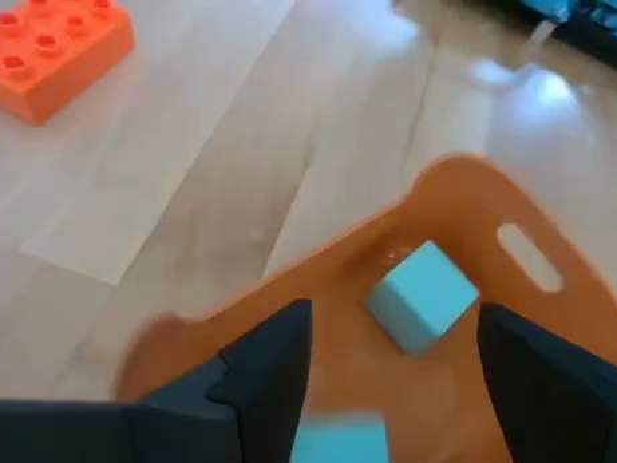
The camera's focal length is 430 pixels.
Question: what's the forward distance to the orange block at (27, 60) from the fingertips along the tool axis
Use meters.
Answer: 0.085 meters.

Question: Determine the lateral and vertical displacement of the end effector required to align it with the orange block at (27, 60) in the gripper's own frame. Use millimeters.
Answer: Left by 140 millimeters, up by 66 millimeters.

